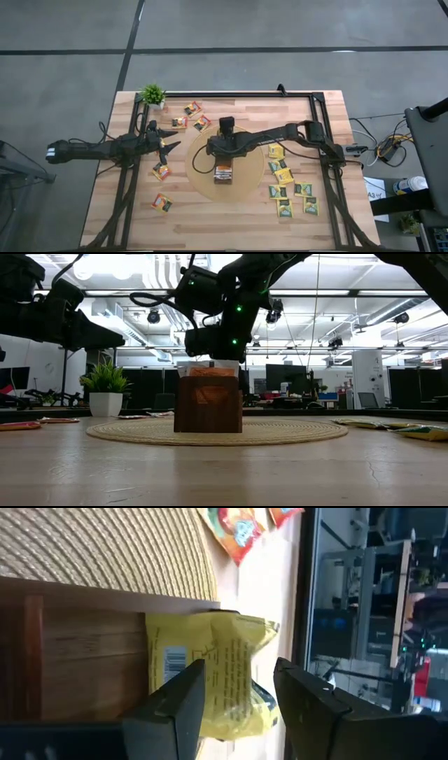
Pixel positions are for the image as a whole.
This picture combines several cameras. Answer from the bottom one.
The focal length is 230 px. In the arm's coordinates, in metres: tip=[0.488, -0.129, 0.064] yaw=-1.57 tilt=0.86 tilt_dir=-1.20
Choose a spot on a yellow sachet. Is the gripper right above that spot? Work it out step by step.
Yellow sachet: at (217, 676)
Spot straight below the gripper: (242, 670)
Error right in the picture ≈ -0.005 m
Error up in the picture ≈ -0.004 m
Picture right, in the arm's axes = (cos(yaw), sin(yaw)) = (cos(-1.57), sin(-1.57)) = (0.001, -1.000)
Picture up, in the arm's axes = (-sin(yaw), cos(yaw)) = (1.000, 0.001)
Move = error right × picture right + error up × picture up = -0.005 × (0.001, -1.000) + (-0.004) × (1.000, 0.001) = (-0.004, 0.005) m
Goal = tip + move = (0.488, -0.129) + (-0.004, 0.005) = (0.484, -0.124) m
Distance to move = √((-0.004)² + 0.005²) = 0.006 m
Lined up (within 0.02 m)? 0.006 < 0.02, so yes
